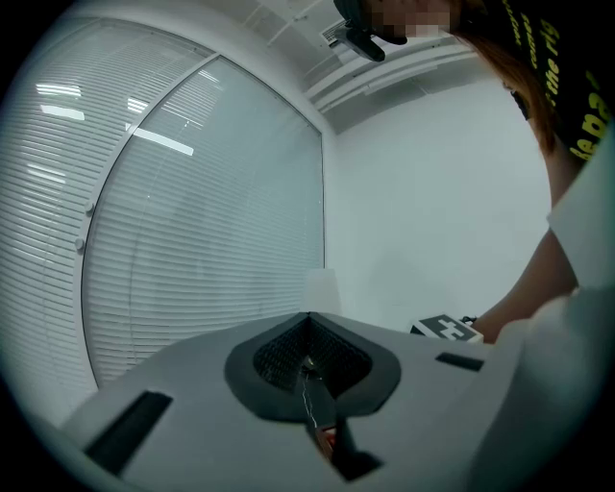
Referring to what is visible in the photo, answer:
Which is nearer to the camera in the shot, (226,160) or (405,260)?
(226,160)

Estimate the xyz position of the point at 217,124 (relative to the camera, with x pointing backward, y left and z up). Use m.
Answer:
(-0.501, 0.425, 0.565)

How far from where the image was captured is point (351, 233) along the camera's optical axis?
118.5cm

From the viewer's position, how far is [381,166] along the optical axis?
1.10 m

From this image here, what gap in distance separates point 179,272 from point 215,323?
0.22 metres

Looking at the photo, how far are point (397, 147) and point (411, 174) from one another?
0.33m

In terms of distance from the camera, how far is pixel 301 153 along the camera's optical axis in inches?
37.59

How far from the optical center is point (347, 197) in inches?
50.10

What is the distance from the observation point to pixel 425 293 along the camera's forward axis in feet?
2.47

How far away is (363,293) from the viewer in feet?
3.32

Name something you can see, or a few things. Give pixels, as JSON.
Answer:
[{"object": "window blinds", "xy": [193, 241]}]

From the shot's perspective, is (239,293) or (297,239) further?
(297,239)

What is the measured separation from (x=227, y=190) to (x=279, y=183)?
0.31 meters

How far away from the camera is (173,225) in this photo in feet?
1.24

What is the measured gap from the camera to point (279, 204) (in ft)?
2.45

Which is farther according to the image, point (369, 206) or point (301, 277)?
point (369, 206)

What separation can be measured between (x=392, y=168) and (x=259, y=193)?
1.09 meters

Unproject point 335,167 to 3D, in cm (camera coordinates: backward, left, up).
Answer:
(-132.5, -27.8, 75.7)
